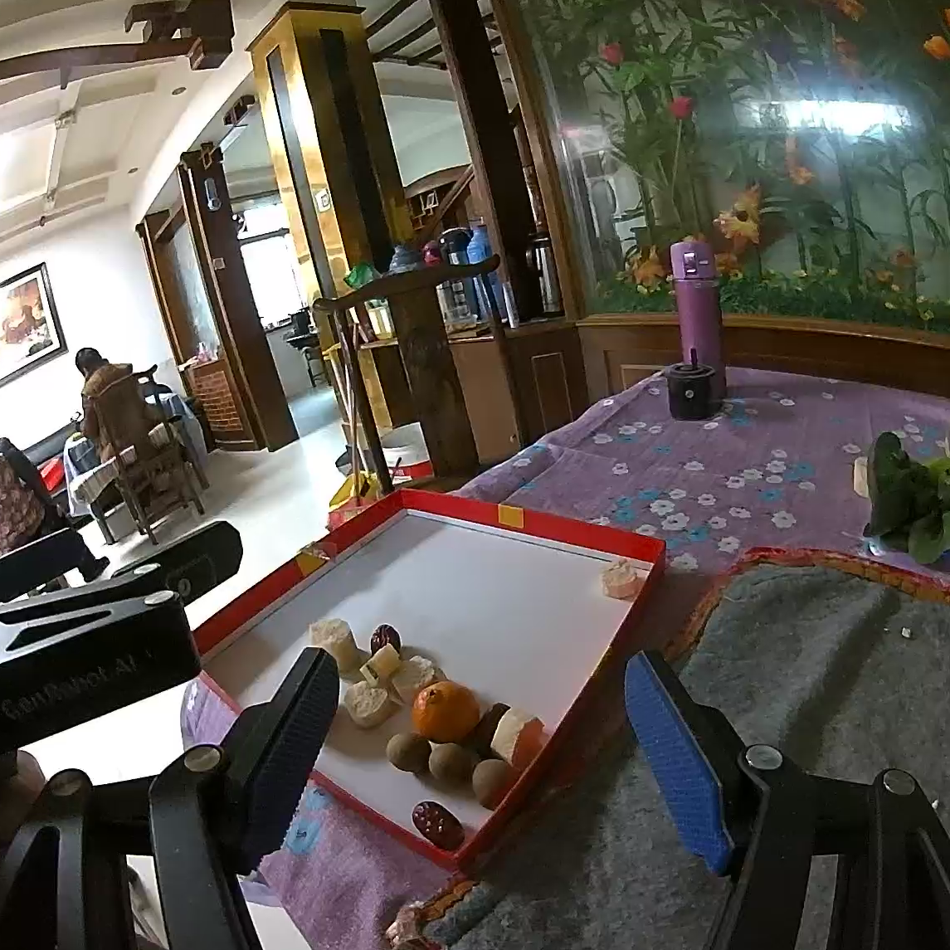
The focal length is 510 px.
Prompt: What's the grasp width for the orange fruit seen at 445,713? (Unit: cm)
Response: Roughly 3.6 cm.

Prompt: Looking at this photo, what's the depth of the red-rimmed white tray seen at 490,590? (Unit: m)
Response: Approximately 0.378 m.

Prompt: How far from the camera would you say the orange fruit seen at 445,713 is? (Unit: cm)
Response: I'd estimate 24.9 cm.

